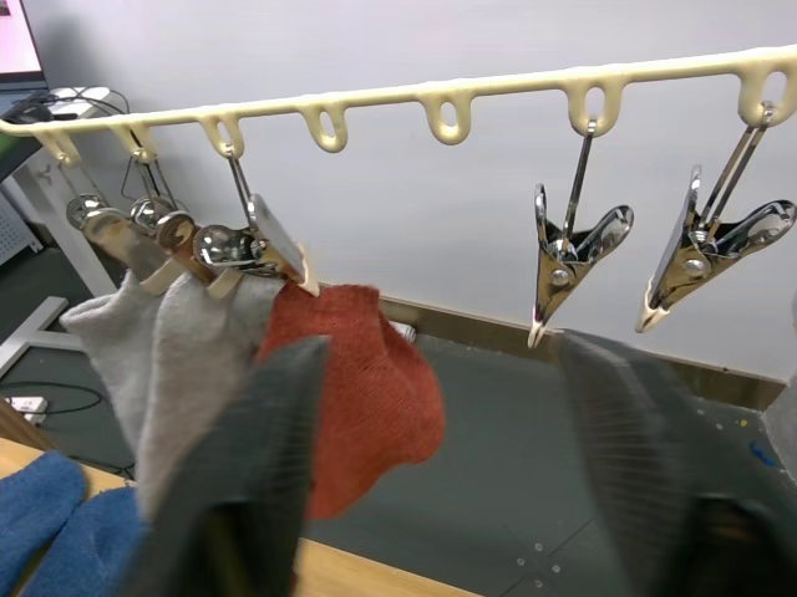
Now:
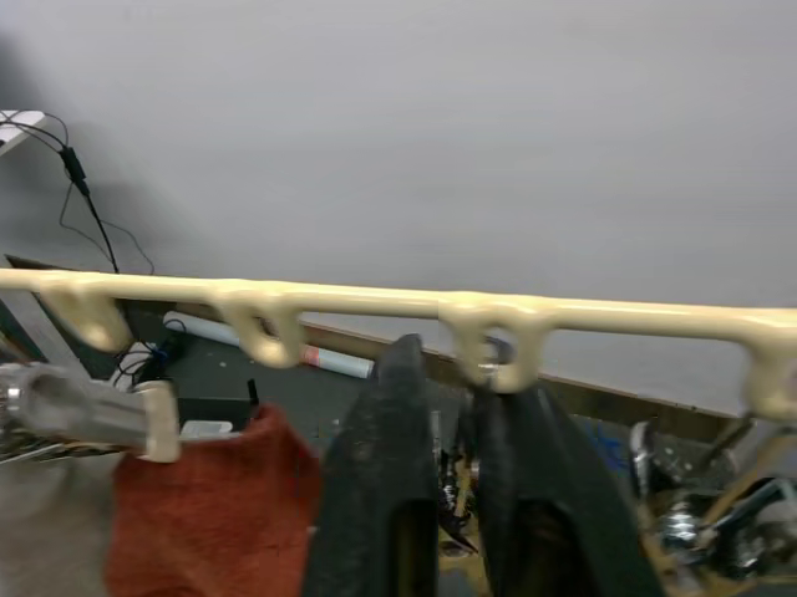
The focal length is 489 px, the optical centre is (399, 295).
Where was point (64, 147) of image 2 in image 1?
hidden
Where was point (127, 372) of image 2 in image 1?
hidden
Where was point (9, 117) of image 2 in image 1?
[79, 93]
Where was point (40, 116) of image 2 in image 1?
[106, 92]
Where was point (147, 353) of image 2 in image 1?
hidden
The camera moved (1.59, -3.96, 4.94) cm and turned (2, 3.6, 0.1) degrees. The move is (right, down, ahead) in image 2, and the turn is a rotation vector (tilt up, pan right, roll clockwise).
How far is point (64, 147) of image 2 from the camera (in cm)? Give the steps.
Match in image 1: hidden, so can't triangulate
Estimated depth ≈ 84.2 cm
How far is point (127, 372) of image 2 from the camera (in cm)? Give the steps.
Match in image 1: hidden, so can't triangulate
Estimated depth ≈ 105.9 cm
